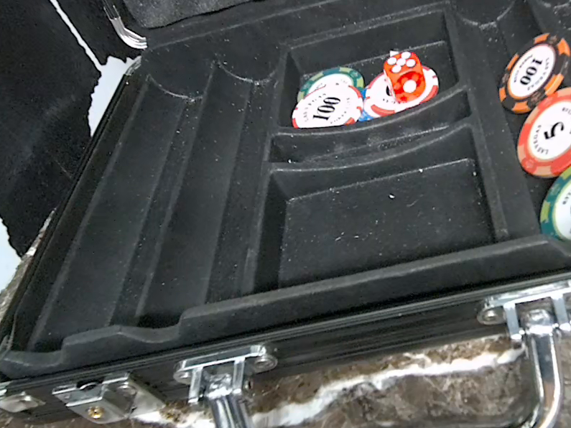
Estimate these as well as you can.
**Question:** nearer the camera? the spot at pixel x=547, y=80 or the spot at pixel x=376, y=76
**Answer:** spot at pixel x=547, y=80

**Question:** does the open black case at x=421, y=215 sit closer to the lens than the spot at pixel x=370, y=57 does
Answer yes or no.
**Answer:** yes

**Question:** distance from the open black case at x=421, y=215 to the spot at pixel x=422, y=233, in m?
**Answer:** 0.009

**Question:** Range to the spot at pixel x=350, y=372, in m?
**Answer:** 0.183

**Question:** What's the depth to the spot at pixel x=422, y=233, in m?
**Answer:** 0.196

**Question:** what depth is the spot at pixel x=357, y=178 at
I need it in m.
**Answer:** 0.227

